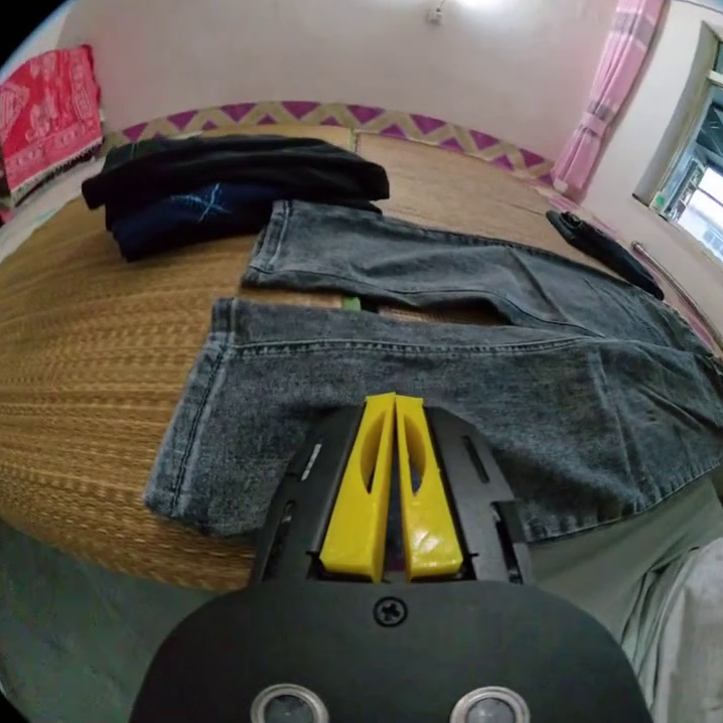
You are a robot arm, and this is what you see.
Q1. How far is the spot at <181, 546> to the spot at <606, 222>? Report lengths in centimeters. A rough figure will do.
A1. Around 226 cm.

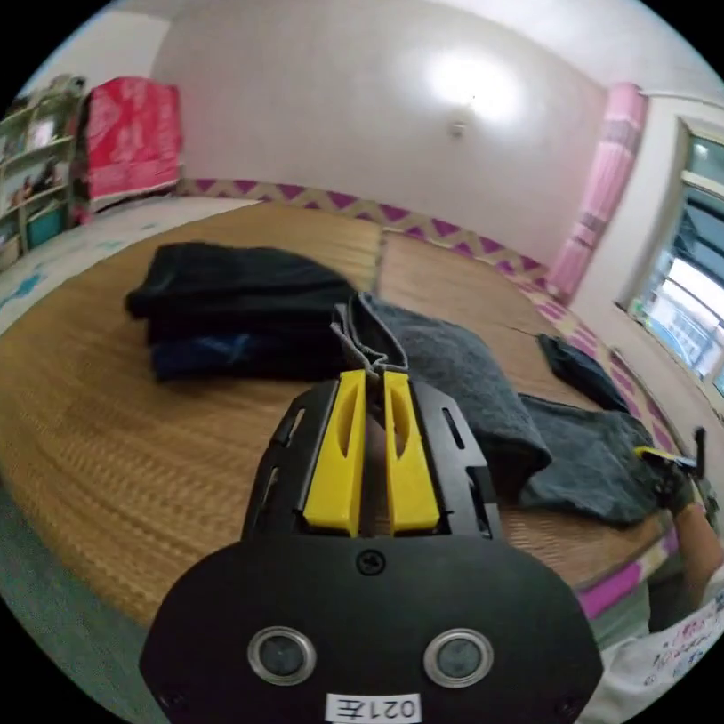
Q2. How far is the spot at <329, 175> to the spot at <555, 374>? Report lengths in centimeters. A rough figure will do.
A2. Around 187 cm.

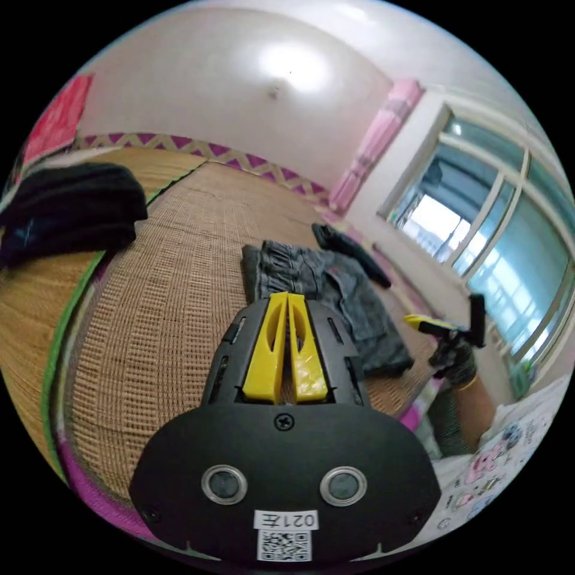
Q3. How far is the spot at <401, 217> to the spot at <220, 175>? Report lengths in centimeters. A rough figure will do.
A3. Around 166 cm.

